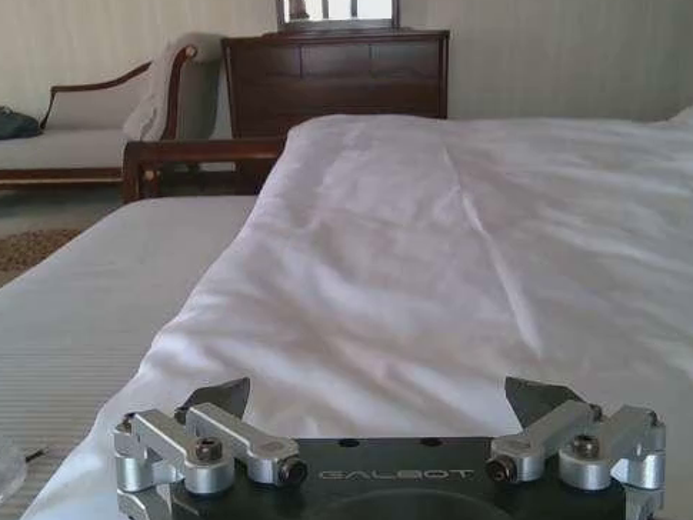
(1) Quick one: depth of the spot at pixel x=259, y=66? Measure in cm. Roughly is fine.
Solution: 292 centimeters
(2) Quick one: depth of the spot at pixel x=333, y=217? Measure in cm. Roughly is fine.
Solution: 73 centimeters
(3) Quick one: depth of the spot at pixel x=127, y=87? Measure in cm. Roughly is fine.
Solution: 329 centimeters
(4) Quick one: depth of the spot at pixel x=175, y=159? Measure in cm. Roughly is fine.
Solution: 157 centimeters
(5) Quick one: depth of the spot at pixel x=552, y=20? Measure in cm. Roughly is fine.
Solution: 319 centimeters
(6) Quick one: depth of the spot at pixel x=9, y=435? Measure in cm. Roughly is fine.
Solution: 60 centimeters
